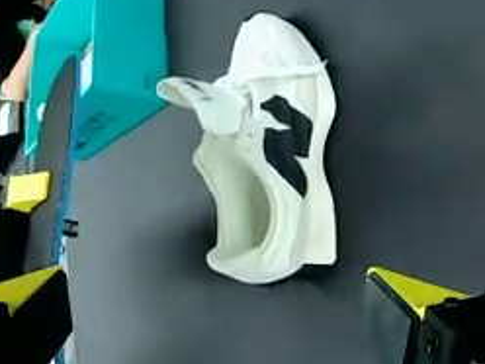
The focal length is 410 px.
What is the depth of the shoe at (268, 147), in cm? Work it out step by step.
Physical span ~ 14.0 cm
Endpoints: (196, 168), (330, 129)
Span in pixels = sqrt((330 - 196)**2 + (168 - 129)**2) = 140 px
Distance from the camera = focal length * physical span / span in pixels = 410 * 14.0 / 140 = 41.0 cm
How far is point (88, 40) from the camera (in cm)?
93.7
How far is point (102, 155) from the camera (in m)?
0.829
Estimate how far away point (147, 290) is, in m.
0.637
